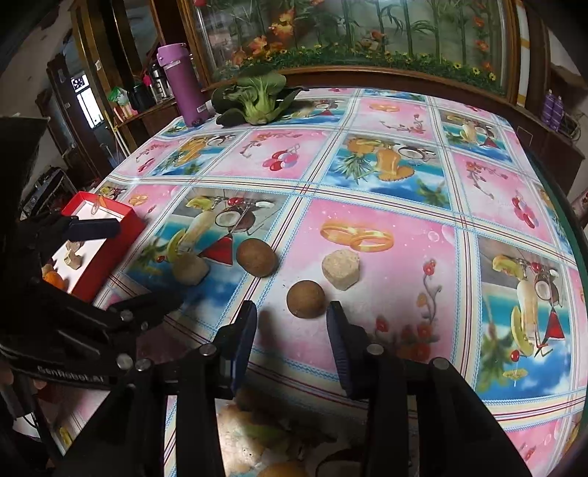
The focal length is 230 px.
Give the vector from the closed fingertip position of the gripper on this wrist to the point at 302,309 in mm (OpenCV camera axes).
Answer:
(5, -5, -15)

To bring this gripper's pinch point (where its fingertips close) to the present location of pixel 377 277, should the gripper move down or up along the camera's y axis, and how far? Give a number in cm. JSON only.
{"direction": "up", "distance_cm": 1.8}

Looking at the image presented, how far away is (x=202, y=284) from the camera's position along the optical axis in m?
0.151

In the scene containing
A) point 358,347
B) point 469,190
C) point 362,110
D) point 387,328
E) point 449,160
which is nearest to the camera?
point 358,347

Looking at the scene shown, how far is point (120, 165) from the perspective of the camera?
35.3 cm

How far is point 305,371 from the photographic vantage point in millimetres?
106

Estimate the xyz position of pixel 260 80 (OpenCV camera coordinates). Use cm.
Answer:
(-4.8, -26.1, 27.8)

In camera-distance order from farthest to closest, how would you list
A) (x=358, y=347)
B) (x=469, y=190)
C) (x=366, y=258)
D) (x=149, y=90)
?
(x=149, y=90) > (x=469, y=190) > (x=366, y=258) > (x=358, y=347)

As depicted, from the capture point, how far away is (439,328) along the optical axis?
10.4cm

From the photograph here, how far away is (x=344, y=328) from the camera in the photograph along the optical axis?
0.284 feet

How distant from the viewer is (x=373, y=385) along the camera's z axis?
0.186 ft

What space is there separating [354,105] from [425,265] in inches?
12.46

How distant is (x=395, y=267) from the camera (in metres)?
0.134

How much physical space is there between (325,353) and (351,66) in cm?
116.9

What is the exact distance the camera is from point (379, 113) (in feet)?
0.962

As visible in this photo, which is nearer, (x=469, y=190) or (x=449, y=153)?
(x=469, y=190)

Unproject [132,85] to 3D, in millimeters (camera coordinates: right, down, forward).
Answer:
(-1375, -1404, 1192)

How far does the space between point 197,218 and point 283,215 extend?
0.083 m

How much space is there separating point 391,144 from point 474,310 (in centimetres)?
20.6

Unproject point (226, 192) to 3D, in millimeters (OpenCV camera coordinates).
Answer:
(-64, -56, 214)

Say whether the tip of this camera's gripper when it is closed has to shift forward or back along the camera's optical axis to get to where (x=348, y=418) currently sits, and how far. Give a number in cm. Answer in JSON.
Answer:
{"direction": "back", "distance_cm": 4.3}

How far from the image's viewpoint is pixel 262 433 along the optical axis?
0.086m

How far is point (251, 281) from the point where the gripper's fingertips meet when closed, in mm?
35

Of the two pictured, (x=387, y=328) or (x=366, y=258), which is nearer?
(x=387, y=328)

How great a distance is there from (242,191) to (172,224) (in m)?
0.078

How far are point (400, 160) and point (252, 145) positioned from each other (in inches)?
7.35
